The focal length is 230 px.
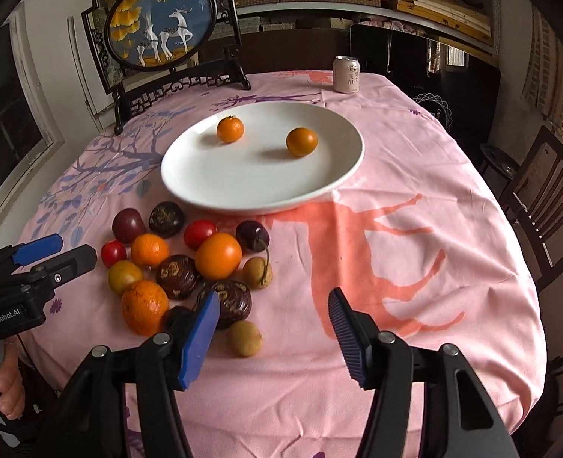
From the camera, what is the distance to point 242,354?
0.14 m

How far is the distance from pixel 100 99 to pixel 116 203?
146.4 centimetres

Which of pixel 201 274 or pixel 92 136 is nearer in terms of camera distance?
pixel 201 274

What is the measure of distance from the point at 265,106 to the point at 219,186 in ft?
0.61

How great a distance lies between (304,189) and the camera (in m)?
0.24

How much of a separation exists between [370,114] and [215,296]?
408 millimetres

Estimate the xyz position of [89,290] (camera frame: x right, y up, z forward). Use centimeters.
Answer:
(-21.3, -6.7, 18.4)

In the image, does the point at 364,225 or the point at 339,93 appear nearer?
the point at 364,225

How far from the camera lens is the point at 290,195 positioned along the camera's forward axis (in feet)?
0.79

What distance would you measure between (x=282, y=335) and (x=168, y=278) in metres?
0.10

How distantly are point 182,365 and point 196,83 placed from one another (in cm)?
68.7

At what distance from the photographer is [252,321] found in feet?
0.55

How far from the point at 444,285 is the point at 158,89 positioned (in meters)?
0.74

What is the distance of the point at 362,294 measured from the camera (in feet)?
0.56

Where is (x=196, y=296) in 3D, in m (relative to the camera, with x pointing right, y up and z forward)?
(-0.071, -0.056, 0.178)

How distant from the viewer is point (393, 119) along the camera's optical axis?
1.172 feet

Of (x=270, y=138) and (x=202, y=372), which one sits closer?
(x=202, y=372)

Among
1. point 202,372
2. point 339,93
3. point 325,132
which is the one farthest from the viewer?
point 339,93

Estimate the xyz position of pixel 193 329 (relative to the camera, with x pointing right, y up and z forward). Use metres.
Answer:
(-0.034, -0.039, 0.079)

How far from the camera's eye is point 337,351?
0.14 m

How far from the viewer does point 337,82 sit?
46.0 cm

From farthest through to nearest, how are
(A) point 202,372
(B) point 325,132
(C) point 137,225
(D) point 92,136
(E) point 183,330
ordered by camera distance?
(D) point 92,136, (B) point 325,132, (C) point 137,225, (A) point 202,372, (E) point 183,330

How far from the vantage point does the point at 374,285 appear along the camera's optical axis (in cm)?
17.5
